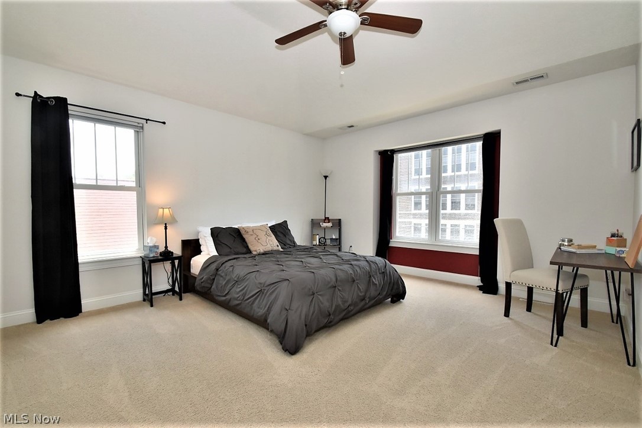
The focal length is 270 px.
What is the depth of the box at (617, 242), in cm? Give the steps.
Edge pixels: (605, 242), (626, 242)
True span ≈ 19.4 cm
Apparent span = 626 − 605 = 21 px
Distance from the camera = focal length × true span ÷ apparent span = 270 × 19.4 ÷ 21 = 249.4 cm
